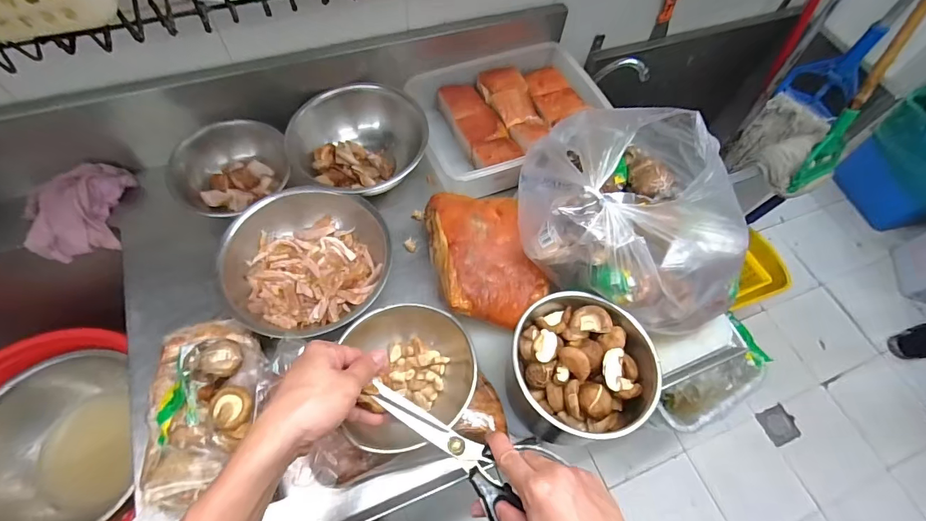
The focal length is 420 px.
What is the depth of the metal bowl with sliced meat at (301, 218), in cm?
65.5
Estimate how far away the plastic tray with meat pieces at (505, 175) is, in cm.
80.8
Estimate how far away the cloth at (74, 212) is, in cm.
70.3
